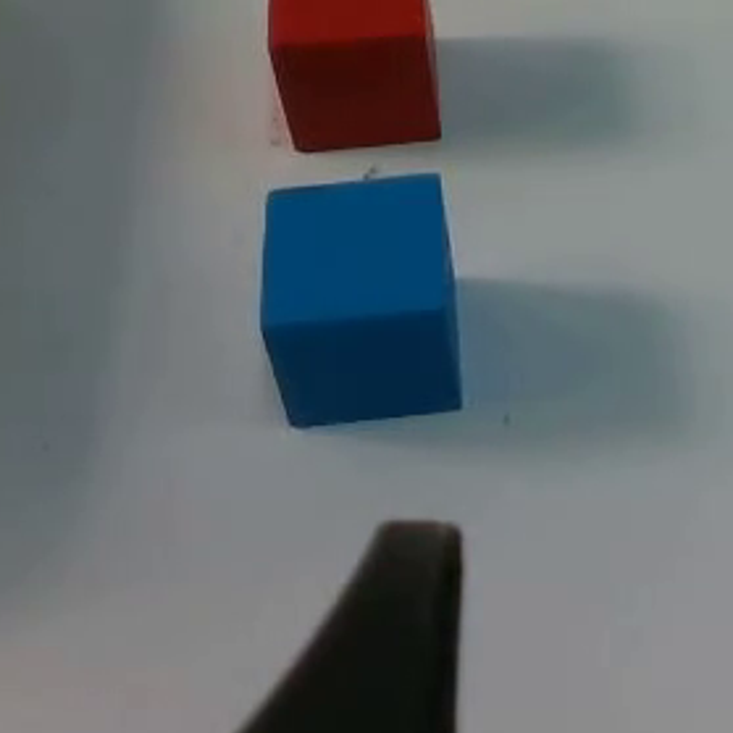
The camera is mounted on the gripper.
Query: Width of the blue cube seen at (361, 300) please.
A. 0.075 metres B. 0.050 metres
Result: B
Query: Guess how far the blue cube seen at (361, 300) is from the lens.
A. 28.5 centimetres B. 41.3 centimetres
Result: B
